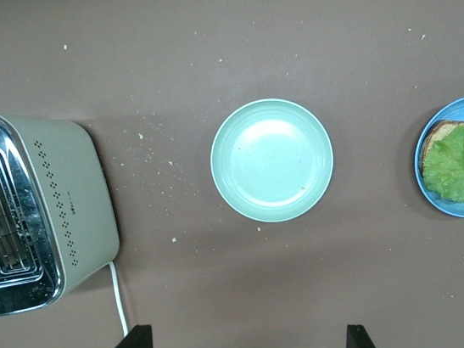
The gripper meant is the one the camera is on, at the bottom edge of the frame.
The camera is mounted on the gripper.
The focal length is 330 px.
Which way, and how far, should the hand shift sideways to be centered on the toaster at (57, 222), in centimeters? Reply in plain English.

Relative to the jaws, the side-to-side position of the toaster at (57, 222) is 25.8 centimeters left.

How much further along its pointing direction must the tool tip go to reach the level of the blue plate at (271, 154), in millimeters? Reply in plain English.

Depth-wise, along the approach, the blue plate at (271, 154) lies in front of the fingers by 393 millimeters.

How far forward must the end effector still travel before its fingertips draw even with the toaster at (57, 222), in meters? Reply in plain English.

Along the gripper's pointing direction, the toaster at (57, 222) lies ahead of the fingertips by 0.245 meters.

